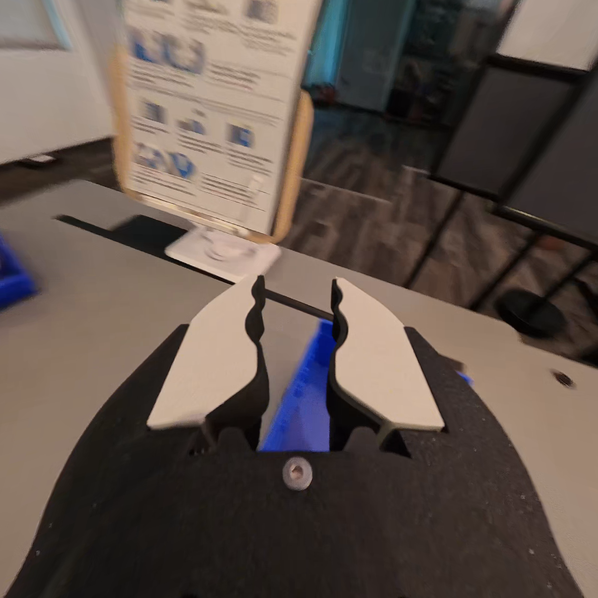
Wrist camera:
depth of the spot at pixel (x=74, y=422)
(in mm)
Around 329 millimetres
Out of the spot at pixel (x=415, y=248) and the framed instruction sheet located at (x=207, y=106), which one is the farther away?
The spot at pixel (x=415, y=248)
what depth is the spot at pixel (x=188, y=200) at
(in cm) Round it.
Around 44 centimetres
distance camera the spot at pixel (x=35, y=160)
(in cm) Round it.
Around 221 centimetres
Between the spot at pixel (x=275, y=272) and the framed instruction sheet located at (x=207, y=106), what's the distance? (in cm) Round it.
Around 31 centimetres
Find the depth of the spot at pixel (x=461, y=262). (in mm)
Around 2007 millimetres
